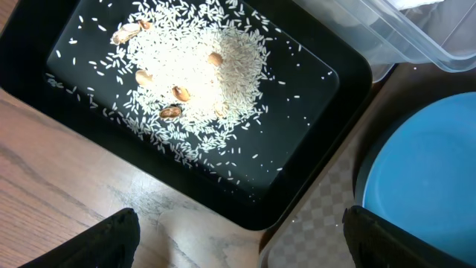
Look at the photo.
With respect to the gripper tips, the lateral displacement of the black tray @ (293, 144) is 5.7 centimetres to the right.
The range from the camera to the black tray is 25.5 centimetres.
